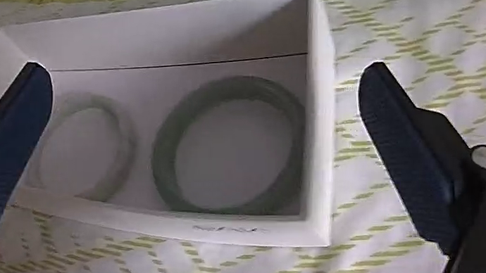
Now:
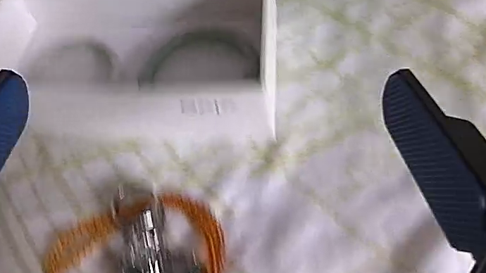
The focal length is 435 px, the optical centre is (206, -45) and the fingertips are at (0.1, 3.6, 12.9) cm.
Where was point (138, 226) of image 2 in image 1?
out of view
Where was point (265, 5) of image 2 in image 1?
[313, 50]
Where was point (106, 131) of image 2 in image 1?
[115, 221]
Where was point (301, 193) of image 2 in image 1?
out of view
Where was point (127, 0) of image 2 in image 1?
[142, 38]
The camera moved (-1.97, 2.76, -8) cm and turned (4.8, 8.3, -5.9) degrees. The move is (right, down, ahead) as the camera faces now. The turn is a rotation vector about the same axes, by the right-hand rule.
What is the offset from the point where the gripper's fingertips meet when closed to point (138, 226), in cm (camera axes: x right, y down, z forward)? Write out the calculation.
Match in image 1: out of view, so can't triangulate
Depth: about 17.7 cm
Right of the camera: about -3.3 cm
Down from the camera: about 13.0 cm
Offset = (right, down, depth) - fingertips = (-3.3, 13.0, 17.7) - (0.1, 3.6, 12.9) = (-3.4, 9.4, 4.8) cm
If I closed now, would that point be between the fingertips? no
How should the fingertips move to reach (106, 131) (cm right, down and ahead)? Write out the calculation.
Match in image 1: (115, 221)
Lens distortion: too large to triangulate
Depth: about 22.0 cm
Right of the camera: about -5.5 cm
Down from the camera: about 9.7 cm
Offset = (right, down, depth) - fingertips = (-5.5, 9.7, 22.0) - (0.1, 3.6, 12.9) = (-5.6, 6.1, 9.1) cm
If I closed now, would that point be between the fingertips? no
